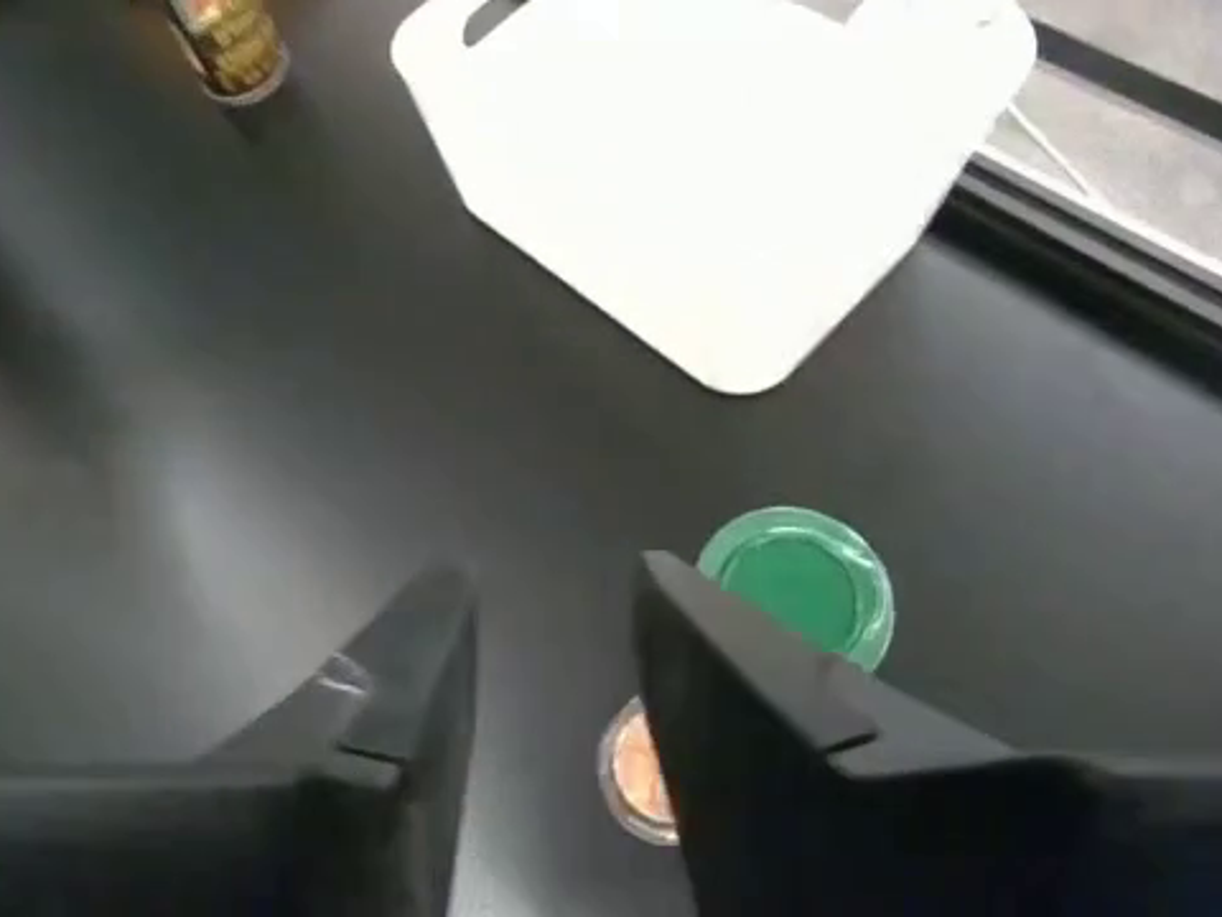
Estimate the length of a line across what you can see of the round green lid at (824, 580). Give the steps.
Actual size: about 4.1 cm
Edges: (729, 522), (891, 622)
Size in the image = sqrt((891 - 729)^2 + (622 - 522)^2) = 190 px
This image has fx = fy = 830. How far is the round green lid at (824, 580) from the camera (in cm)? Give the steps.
Depth = focal length * actual size / size in the image = 830 * 4.1 / 190 = 17.9 cm
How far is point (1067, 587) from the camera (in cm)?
27.5
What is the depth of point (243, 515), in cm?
34.2
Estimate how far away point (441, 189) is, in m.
0.394
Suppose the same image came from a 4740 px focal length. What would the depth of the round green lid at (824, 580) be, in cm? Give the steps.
Depth = focal length * actual size / size in the image = 4740 * 4.1 / 190 = 102.3 cm
